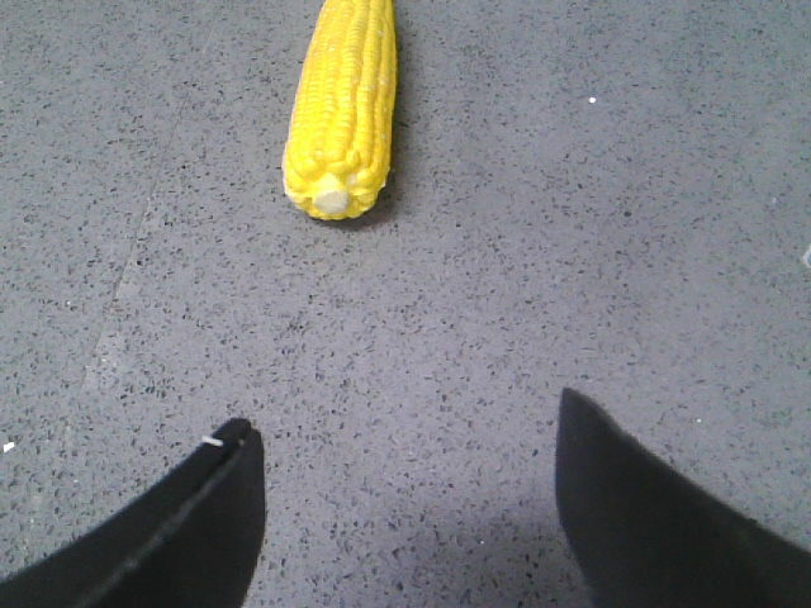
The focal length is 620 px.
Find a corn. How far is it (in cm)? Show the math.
Location: (338, 142)
Endpoints: (295, 104), (392, 112)
Size in the image = √((392 - 295)² + (112 - 104)²) = 97 px
True size ≈ 4.6 cm
Distance = focal length × true size / size in the image = 620 × 4.6 / 97 = 29.4 cm
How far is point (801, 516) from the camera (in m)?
0.229
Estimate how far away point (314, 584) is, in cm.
21.9
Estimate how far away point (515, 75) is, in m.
0.360
